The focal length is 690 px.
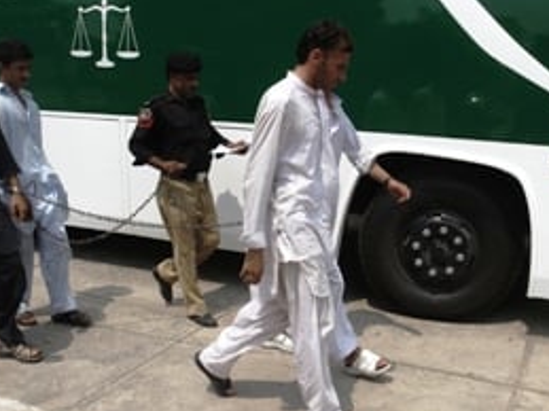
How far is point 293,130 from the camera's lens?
2784mm

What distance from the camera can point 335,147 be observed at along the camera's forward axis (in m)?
3.00

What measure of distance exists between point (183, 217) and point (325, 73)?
1.65 m

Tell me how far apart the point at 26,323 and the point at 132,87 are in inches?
70.0

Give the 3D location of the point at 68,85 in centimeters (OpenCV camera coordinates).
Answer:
(-150, -87, 516)

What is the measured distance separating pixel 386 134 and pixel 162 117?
4.35ft

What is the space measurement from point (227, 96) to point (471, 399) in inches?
98.2

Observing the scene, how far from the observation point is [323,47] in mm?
2747

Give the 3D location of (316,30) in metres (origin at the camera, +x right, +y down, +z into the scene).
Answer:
(0.17, -0.69, 2.74)

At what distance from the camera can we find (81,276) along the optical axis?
5.24m

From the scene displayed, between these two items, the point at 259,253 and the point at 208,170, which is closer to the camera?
the point at 259,253

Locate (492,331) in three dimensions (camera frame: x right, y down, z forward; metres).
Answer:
(1.33, 0.77, 4.10)

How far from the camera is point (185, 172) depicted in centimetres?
409

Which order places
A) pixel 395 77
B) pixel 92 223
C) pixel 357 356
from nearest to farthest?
pixel 357 356, pixel 395 77, pixel 92 223

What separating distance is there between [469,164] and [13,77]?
2603 millimetres

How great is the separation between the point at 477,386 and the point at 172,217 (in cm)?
198

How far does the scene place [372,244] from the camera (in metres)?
4.30

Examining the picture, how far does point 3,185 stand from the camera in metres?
3.73

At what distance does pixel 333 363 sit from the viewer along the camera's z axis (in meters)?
3.71

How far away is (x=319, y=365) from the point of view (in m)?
2.84

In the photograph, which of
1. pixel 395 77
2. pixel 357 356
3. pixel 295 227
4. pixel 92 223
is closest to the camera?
pixel 295 227

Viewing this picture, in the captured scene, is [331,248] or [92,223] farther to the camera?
[92,223]

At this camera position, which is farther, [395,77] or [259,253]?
[395,77]
